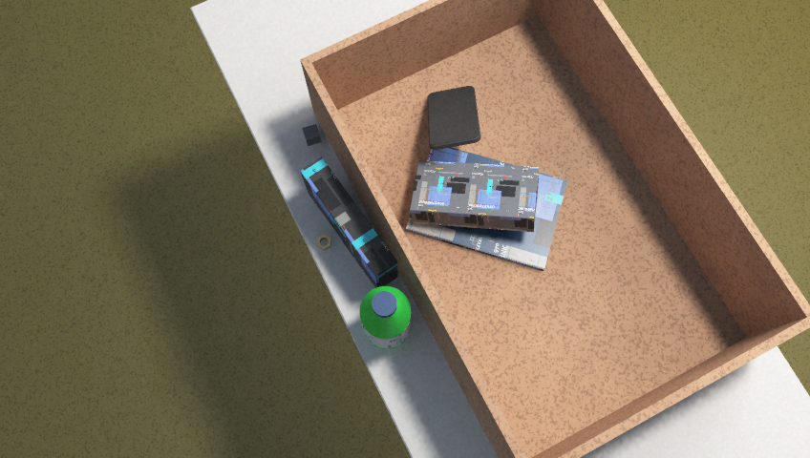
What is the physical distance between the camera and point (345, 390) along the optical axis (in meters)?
1.930

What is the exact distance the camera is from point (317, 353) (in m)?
1.955

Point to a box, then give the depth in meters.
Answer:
[475,196], 1.062 meters

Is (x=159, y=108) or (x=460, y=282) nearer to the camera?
(x=460, y=282)

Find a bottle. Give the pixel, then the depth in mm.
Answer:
[386,317], 914 mm

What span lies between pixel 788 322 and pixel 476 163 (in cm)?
45.2

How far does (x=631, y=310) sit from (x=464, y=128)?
13.77 inches

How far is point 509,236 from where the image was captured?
110.2 centimetres

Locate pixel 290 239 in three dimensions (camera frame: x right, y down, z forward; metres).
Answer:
(-0.304, 0.027, 2.039)

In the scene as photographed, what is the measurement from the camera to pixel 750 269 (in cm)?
98.1

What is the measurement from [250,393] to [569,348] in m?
1.087

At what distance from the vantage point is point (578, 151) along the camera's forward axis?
1.150 m

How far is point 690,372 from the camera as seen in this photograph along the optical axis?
3.317ft

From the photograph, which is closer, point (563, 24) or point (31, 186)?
point (563, 24)

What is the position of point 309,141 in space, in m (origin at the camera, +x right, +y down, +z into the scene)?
(-0.143, -0.130, 1.139)

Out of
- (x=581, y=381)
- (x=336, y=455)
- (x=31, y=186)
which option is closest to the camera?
(x=581, y=381)

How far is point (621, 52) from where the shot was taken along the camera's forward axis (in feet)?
3.373

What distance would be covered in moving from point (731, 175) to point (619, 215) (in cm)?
113.8

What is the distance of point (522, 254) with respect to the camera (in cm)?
109.5
